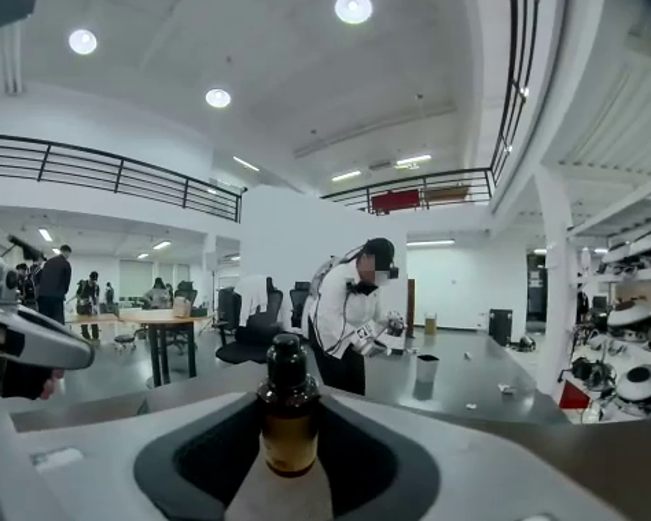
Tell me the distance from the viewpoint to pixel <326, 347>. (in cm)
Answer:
124.1 centimeters
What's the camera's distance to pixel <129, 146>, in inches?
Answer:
118.4 inches
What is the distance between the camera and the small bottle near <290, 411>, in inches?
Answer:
3.1 inches
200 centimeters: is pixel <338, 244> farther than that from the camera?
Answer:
Yes
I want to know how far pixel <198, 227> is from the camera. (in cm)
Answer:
412.8 centimeters
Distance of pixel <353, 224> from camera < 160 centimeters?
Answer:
No
